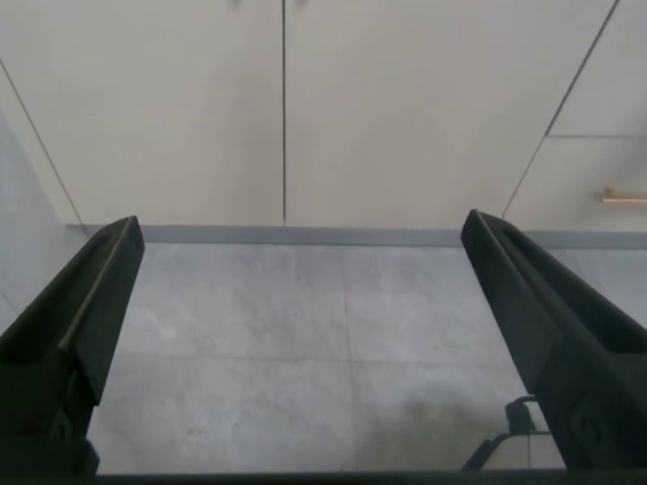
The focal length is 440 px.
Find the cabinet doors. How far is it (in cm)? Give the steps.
Location: (409, 93)
Edges: (286, 113), (553, 113)
Apparent size = 553 - 286 = 267 px
Physical size ~ 41.8 cm
Depth = focal length * physical size / apparent size = 440 * 41.8 / 267 = 68.9 cm
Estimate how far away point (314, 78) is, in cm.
64.6
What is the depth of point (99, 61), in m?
0.633
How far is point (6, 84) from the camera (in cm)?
66.2
